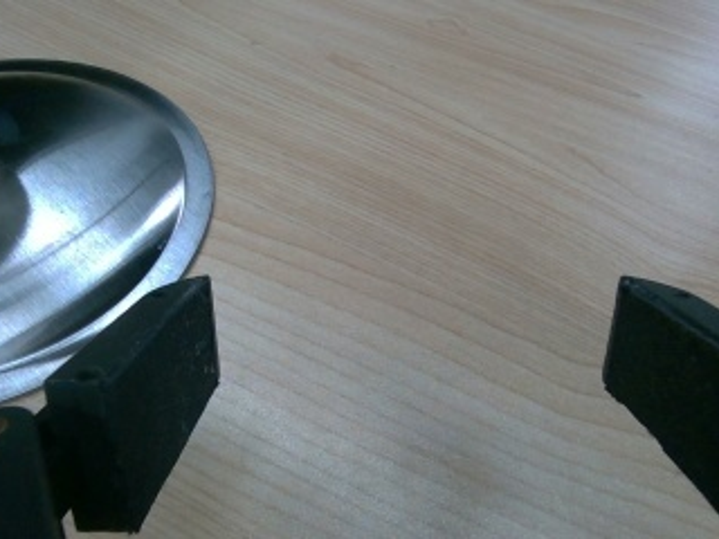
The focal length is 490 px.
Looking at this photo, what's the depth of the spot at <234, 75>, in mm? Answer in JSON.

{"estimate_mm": 210}

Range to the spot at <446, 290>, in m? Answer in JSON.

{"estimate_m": 0.16}

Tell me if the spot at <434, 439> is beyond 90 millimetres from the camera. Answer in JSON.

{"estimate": true}

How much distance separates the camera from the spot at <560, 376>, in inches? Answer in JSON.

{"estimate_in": 6}

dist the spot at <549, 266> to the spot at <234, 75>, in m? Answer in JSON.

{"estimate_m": 0.15}

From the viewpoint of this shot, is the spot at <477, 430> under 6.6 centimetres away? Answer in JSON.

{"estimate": false}

